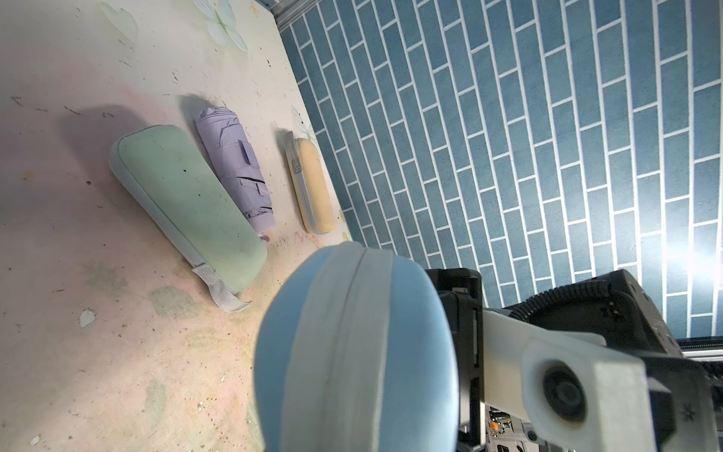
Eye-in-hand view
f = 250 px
The spot at (x=482, y=261) has a depth from the camera of 67.9 centimeters.
The camera sees the cream-tan sleeve at (x=313, y=184) at a depth of 47.5 centimeters.
Comparing the lilac umbrella at (x=234, y=168) with the closed mint sleeve at (x=187, y=203), the object at greater depth is the lilac umbrella.
The camera sees the spot at (x=535, y=166) at a depth of 56.8 centimeters.
